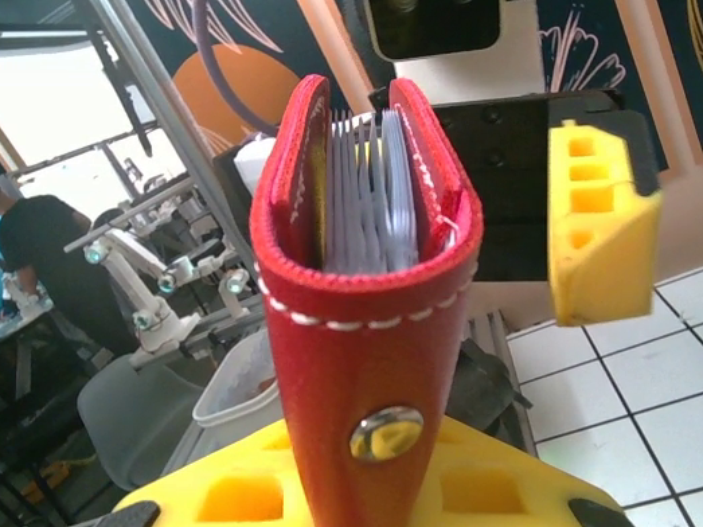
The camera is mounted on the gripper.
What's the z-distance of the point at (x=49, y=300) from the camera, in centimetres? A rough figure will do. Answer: 270
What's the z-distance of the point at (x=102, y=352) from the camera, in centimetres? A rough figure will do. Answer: 271
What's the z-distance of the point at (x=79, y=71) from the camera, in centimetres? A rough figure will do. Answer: 424
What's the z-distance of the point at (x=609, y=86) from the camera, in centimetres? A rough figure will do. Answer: 67
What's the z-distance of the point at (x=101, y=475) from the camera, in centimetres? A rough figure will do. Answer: 251
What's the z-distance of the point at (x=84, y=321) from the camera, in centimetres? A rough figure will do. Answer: 265
